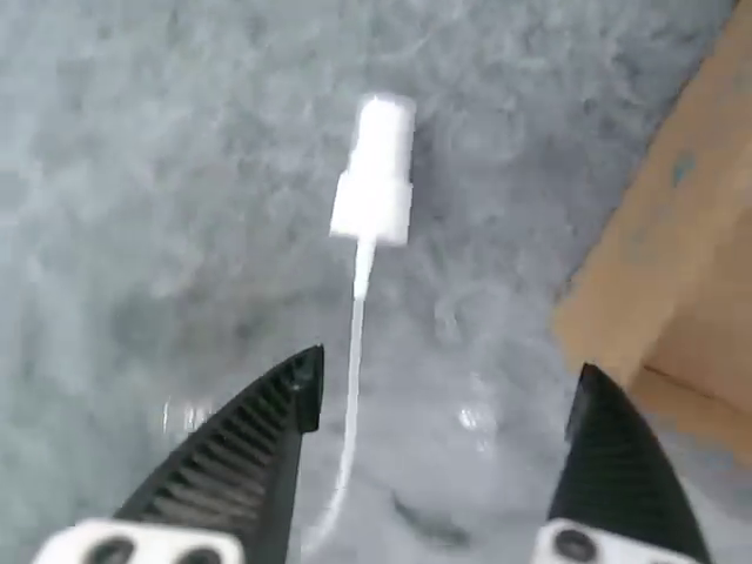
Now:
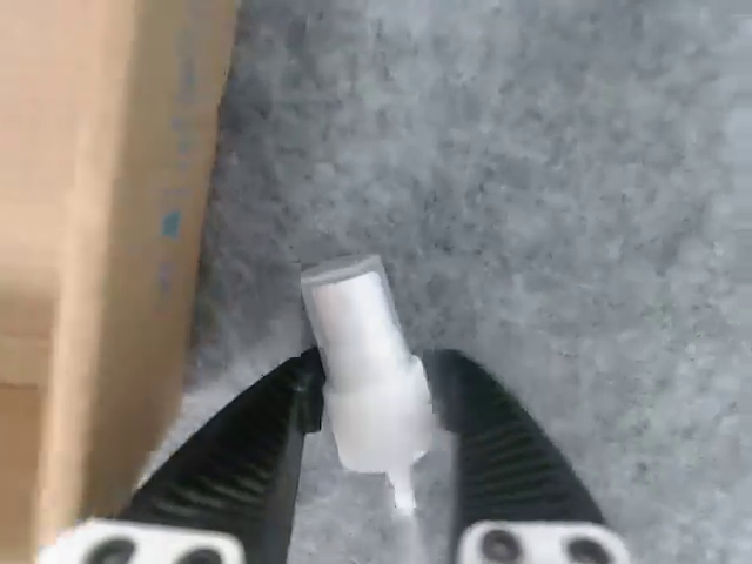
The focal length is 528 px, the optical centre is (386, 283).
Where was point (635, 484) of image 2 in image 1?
out of view
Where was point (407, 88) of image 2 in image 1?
out of view
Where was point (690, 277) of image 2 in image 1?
out of view
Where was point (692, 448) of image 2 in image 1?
out of view
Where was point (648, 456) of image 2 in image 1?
out of view
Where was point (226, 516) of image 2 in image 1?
on the gripper
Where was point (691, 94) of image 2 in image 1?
out of view
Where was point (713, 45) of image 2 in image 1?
out of view
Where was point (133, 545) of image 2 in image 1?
on the gripper
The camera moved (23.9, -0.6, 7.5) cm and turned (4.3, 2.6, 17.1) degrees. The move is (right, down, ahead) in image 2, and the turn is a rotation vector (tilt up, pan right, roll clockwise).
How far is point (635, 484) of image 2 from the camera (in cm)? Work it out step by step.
Same point in image 1: out of view, so can't triangulate
Estimated depth ≈ 13.7 cm
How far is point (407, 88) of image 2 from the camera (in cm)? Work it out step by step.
Same point in image 1: out of view, so can't triangulate
Estimated depth ≈ 11.6 cm
